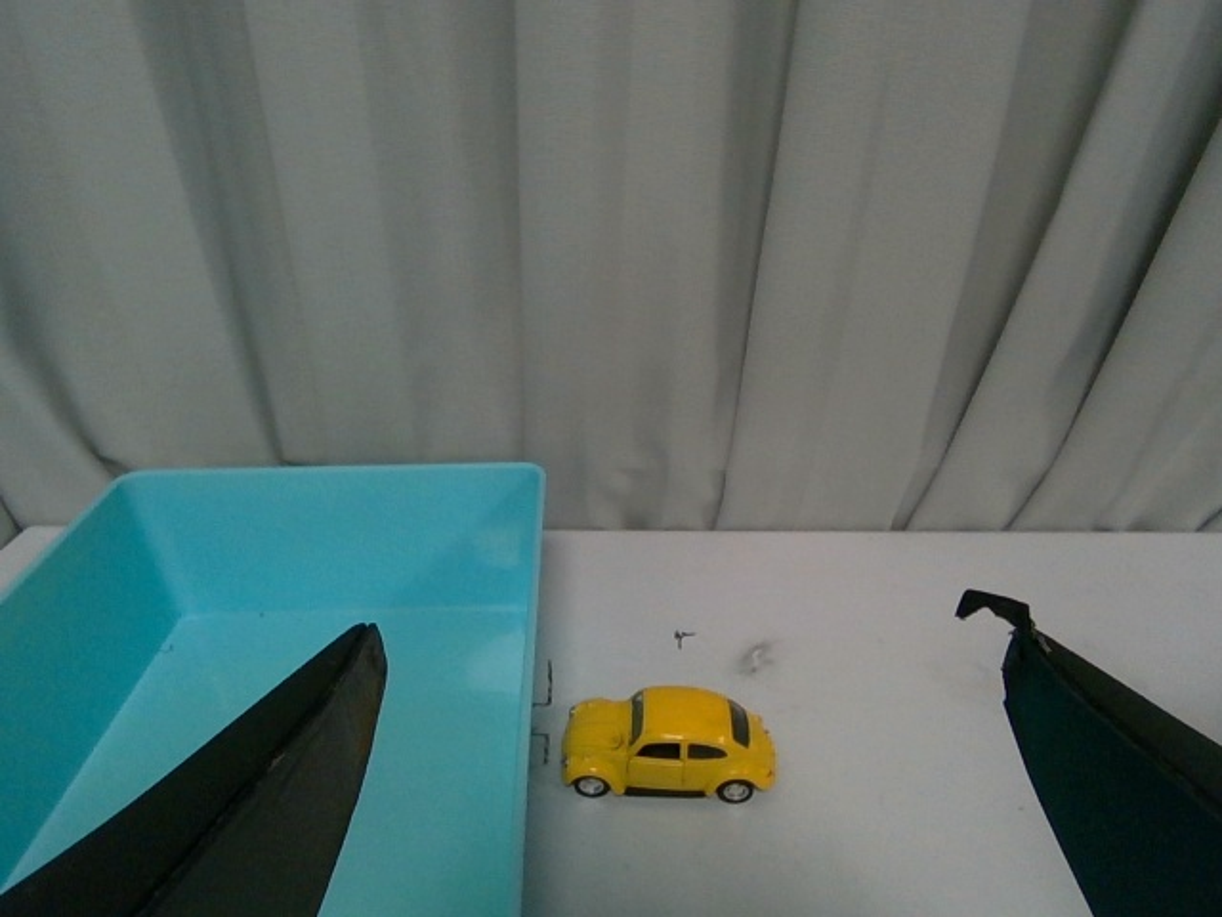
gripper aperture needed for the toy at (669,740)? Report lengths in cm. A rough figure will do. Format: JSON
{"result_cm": 5}
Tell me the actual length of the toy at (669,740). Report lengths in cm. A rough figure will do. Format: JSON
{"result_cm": 10}
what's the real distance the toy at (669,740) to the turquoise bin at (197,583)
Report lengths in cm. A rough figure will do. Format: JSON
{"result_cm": 30}
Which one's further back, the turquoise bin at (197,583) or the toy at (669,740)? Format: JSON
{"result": "turquoise bin"}
